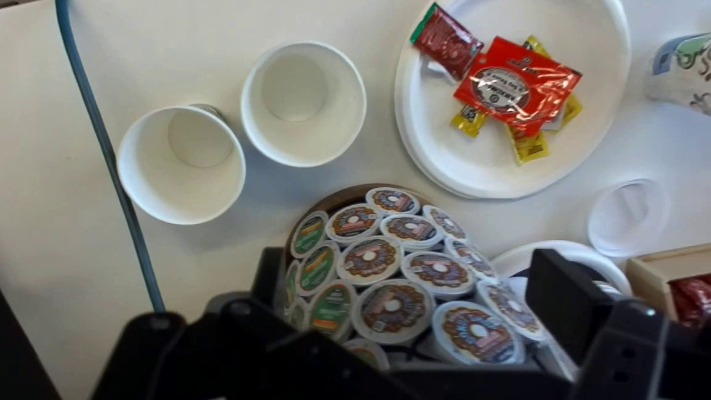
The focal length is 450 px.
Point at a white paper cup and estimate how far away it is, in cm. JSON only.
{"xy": [303, 93], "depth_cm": 41.9}
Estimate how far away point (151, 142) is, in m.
0.37
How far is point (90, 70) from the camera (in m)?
0.40
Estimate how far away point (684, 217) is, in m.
0.53
